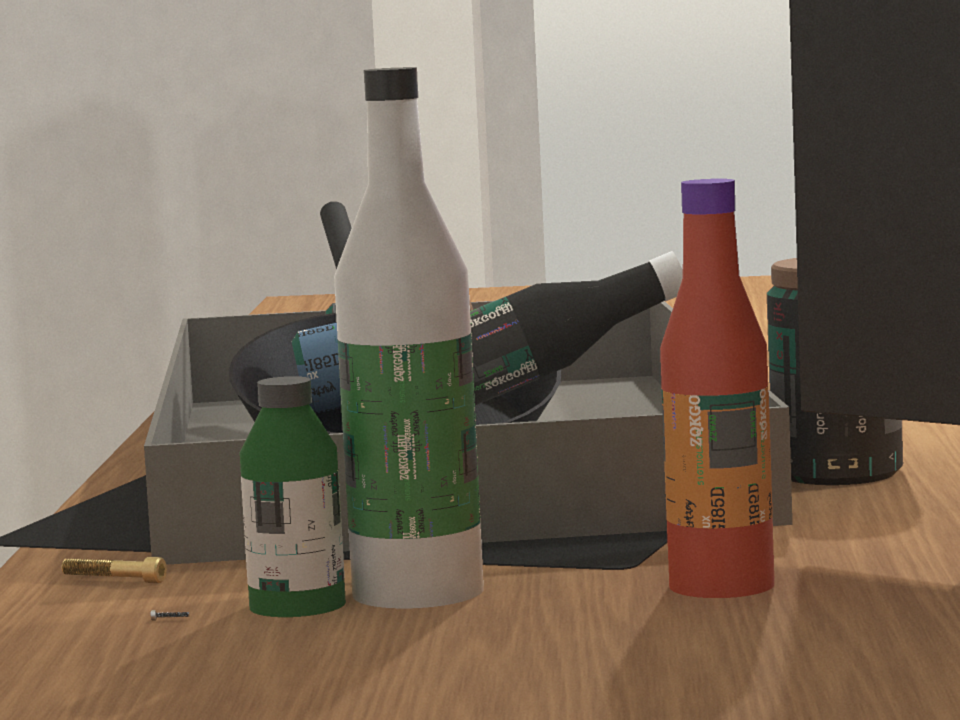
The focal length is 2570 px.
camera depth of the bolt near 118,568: 1.54 meters.
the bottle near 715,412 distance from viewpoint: 1.42 meters.
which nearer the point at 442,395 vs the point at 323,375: The point at 442,395.
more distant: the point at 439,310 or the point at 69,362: The point at 69,362.
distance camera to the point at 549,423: 1.59 meters.
